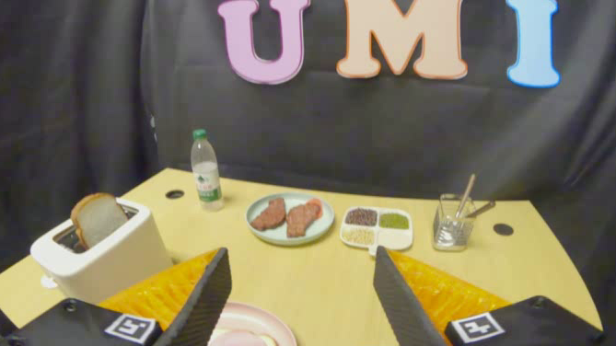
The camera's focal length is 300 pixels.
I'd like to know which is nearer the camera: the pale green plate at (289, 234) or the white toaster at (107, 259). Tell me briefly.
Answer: Looks like the white toaster.
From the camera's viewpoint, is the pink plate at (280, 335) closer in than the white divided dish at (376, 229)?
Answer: yes
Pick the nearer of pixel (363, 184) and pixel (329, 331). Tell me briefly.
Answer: Pixel (329, 331), I think.
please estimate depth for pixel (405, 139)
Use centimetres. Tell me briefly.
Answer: Approximately 82.4 cm.
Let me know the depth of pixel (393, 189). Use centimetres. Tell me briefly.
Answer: Roughly 89.8 cm from the viewpoint.
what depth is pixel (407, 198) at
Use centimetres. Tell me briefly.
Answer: That's 89.6 cm.
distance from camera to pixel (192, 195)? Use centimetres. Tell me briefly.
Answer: It's 84.6 cm away.
